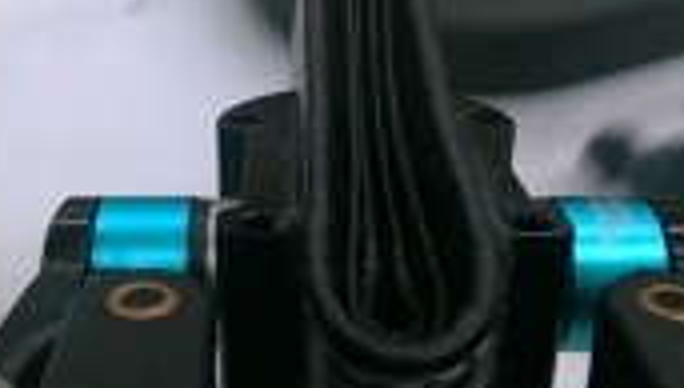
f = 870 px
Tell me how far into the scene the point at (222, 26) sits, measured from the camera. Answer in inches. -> roughly 12.2 in
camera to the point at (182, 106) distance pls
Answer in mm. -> roughly 274 mm
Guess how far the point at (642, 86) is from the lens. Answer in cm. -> roughly 30.0 cm
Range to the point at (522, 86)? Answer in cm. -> roughly 28.4 cm
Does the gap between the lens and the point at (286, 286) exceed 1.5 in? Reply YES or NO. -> YES
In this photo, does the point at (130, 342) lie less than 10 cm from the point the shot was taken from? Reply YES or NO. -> YES
